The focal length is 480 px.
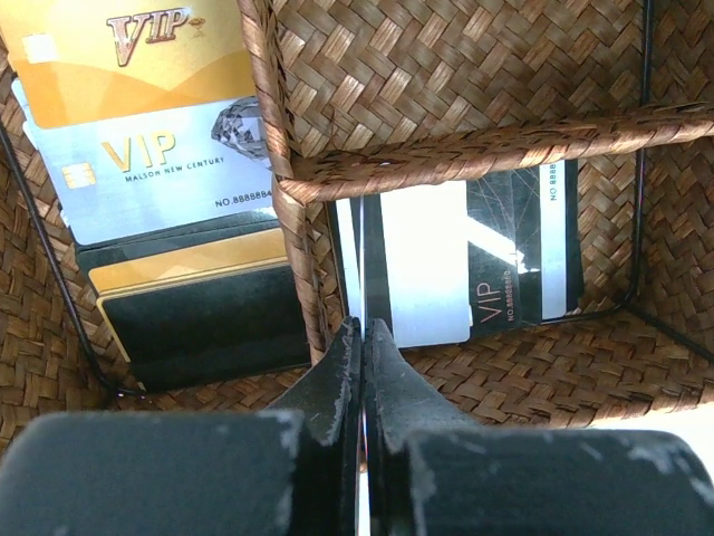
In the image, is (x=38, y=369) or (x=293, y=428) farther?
(x=38, y=369)

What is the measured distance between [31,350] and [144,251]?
0.183 feet

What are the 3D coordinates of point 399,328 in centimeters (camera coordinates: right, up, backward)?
(2.1, -2.9, -23.1)

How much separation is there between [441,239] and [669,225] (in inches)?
3.87

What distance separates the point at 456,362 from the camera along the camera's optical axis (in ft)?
0.729

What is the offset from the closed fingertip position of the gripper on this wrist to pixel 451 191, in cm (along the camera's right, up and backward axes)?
(3.9, 5.3, -6.0)

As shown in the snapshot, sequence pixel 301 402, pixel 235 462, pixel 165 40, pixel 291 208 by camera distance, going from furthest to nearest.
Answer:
pixel 165 40 > pixel 291 208 > pixel 301 402 > pixel 235 462

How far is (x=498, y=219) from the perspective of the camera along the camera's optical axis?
216mm

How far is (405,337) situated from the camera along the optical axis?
0.232 metres

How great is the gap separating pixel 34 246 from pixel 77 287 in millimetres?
25

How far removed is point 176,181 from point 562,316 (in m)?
0.189

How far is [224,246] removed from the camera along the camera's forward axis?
0.690 feet

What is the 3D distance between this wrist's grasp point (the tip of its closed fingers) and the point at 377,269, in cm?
7.3

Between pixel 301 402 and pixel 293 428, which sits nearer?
pixel 293 428

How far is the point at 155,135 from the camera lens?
190 millimetres

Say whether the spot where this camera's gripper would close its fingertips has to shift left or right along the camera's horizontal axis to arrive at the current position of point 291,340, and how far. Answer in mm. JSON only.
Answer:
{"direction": "left", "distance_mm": 33}

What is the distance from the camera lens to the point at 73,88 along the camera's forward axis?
0.182 m

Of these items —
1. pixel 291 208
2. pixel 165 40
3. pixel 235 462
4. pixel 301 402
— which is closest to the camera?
pixel 235 462

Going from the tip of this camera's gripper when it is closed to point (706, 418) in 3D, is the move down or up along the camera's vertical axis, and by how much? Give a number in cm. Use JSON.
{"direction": "down", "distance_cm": 6.7}

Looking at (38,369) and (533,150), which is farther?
(38,369)

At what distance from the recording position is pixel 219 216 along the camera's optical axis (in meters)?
0.205

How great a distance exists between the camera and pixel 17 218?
0.613 ft

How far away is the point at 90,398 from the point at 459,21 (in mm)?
221

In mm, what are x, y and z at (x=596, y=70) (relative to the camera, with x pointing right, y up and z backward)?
(98, 81, -194)

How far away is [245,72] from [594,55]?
0.456ft

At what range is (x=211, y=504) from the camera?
30 mm

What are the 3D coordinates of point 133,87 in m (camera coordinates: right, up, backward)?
(-0.085, 0.069, -0.183)
